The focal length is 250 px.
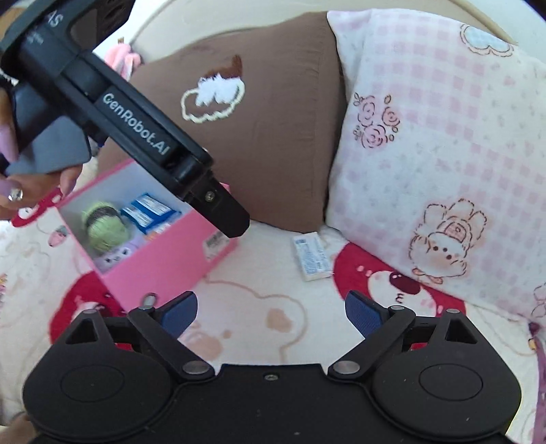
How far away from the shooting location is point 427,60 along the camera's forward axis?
0.680 ft

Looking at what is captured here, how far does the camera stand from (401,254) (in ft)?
1.066

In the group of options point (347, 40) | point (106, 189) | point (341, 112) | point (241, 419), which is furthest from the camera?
point (106, 189)

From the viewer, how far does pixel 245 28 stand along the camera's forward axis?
0.377 metres

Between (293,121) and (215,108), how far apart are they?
0.441 feet

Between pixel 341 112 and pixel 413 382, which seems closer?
pixel 413 382

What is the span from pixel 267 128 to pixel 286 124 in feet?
0.094

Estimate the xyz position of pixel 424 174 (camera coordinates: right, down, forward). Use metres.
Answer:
(0.190, -0.077, 0.265)

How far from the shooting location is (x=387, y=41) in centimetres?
21.2

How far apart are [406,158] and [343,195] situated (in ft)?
0.360

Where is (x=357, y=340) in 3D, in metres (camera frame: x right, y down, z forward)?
(0.101, 0.120, 0.266)

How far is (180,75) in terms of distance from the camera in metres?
0.411

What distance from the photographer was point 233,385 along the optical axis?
5.1cm

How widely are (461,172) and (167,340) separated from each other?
32.9cm

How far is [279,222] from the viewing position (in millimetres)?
413

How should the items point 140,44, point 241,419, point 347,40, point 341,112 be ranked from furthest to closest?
point 140,44 > point 341,112 > point 347,40 > point 241,419

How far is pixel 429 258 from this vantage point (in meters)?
0.301

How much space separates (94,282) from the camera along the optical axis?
336 millimetres

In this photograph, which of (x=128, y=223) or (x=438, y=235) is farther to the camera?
(x=128, y=223)

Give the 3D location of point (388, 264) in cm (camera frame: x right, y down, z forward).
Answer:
(17.6, 4.2, 34.9)

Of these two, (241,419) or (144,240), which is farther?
(144,240)

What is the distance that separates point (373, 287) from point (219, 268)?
21.9cm

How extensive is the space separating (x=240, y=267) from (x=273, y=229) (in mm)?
96
